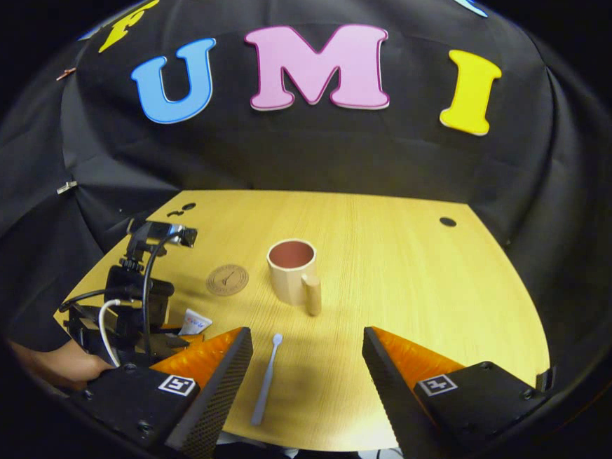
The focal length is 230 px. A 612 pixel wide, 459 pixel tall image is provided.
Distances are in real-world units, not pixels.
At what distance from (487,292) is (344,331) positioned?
1.028ft

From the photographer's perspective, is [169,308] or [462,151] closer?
[169,308]

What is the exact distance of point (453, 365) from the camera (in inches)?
2.93

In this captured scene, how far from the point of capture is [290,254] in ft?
1.258

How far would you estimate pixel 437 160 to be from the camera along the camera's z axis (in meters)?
0.559

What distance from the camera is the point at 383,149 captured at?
1.875 feet

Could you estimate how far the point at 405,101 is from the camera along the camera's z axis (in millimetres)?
452

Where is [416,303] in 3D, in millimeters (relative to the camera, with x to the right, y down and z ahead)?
(196, 146, 346)

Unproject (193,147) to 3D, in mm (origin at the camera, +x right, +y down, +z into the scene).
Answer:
(-373, -310, 639)

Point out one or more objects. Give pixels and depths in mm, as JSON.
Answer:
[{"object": "toothbrush", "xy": [267, 380], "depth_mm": 244}]

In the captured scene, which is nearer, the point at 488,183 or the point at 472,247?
the point at 472,247

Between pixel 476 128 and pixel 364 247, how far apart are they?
0.520 m

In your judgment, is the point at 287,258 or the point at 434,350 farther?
the point at 287,258

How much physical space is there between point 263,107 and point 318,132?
0.558 feet

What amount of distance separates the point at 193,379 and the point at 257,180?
710 millimetres

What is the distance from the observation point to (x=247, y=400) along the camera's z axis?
0.214 metres

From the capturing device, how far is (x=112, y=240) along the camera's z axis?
78.5 centimetres

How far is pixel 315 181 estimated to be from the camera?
0.694 meters
